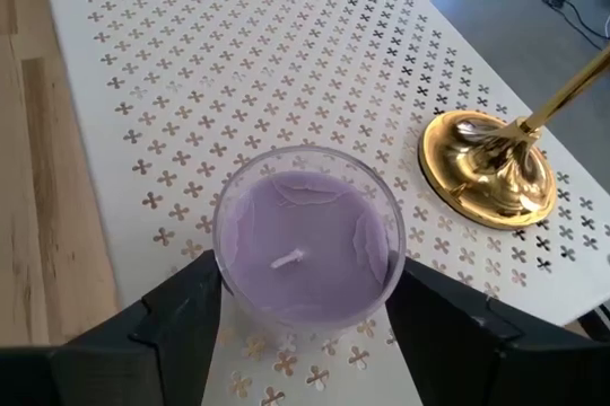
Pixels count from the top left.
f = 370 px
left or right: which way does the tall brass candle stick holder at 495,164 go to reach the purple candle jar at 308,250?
Left

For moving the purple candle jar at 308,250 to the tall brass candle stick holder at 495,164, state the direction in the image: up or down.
Up

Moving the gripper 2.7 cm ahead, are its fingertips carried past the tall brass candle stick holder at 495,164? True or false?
False

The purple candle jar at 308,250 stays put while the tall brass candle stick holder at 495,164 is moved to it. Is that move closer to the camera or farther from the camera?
Closer

